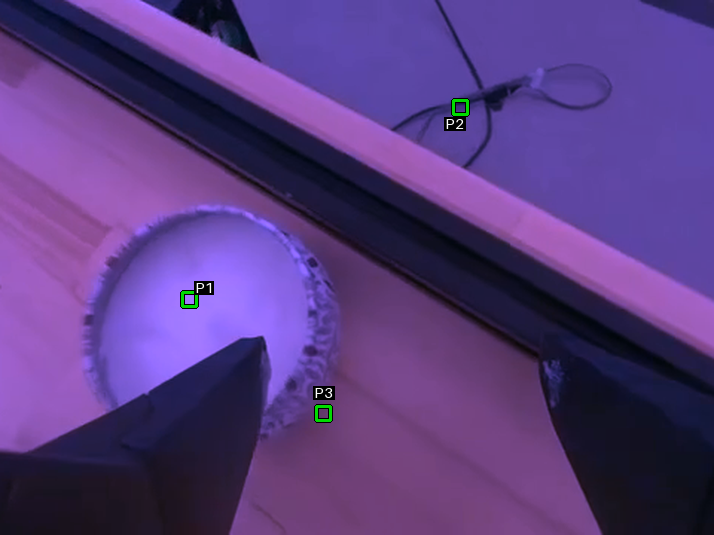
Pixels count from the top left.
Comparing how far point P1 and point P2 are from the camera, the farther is point P2.
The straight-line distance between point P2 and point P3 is 106 centimeters.
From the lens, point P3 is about 14 centimeters away.
